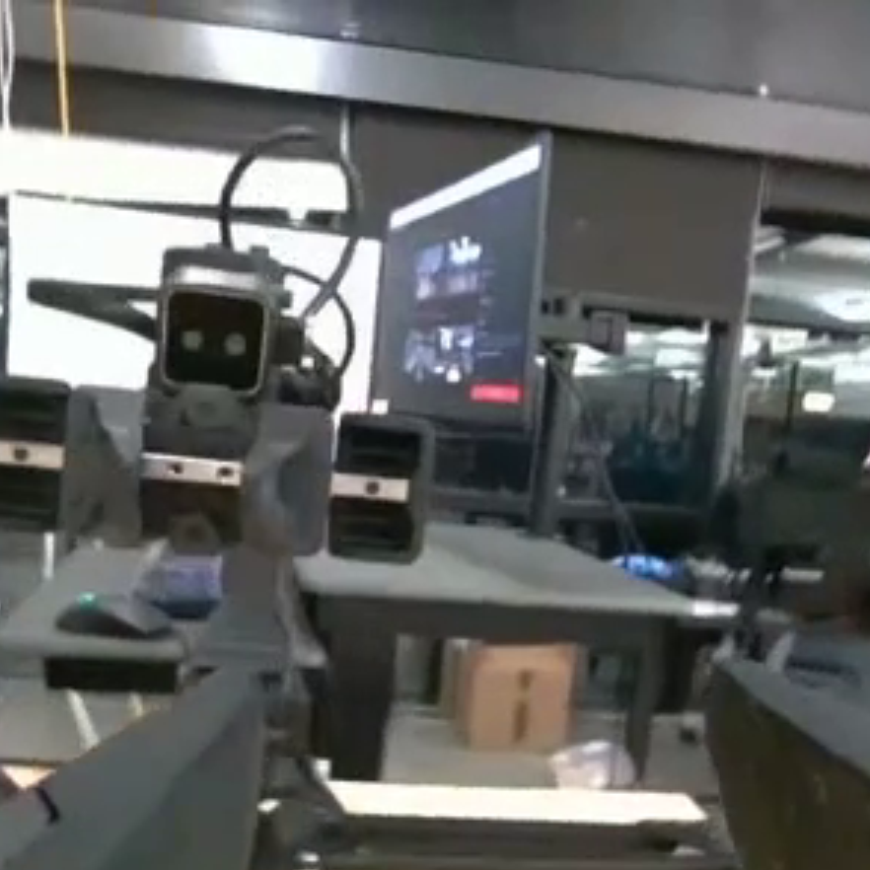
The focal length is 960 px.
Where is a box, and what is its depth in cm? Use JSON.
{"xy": [501, 682], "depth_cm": 332.1}
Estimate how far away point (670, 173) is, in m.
3.534
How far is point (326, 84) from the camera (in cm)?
331.2
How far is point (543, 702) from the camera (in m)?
3.361
